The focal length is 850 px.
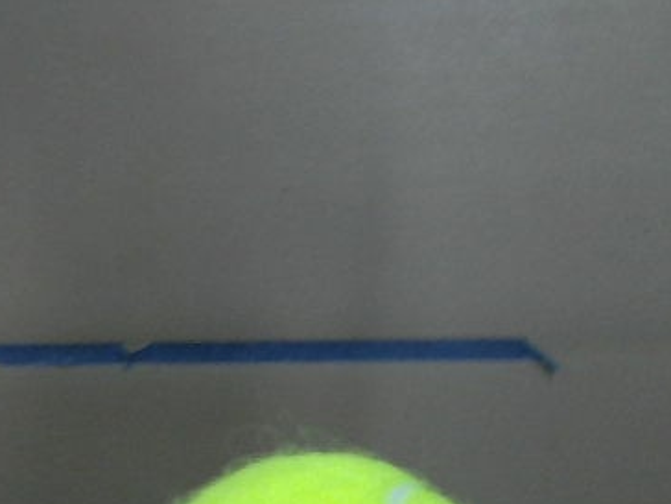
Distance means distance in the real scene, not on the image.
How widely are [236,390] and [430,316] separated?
0.093 m

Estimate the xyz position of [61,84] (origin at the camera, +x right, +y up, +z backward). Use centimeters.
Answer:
(-13.4, 8.2, -40.4)

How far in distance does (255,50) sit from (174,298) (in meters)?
0.125

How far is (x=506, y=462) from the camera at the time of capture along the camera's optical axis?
0.381 m

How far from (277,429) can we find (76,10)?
0.739 ft

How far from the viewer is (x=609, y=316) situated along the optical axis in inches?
15.30

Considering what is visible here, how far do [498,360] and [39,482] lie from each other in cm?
21.4

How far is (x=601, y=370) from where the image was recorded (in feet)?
1.265

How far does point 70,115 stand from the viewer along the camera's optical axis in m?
0.402

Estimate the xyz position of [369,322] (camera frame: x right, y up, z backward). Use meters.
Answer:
(0.015, -0.032, -0.389)

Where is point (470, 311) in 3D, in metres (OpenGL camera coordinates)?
(0.060, -0.026, -0.389)

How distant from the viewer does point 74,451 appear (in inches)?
15.05

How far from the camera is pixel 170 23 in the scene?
408 millimetres

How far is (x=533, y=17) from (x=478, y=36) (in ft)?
0.088

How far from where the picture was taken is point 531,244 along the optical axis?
0.393 metres

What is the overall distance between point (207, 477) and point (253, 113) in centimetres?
16.9

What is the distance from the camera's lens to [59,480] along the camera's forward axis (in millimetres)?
381

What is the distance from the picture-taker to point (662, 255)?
15.43 inches
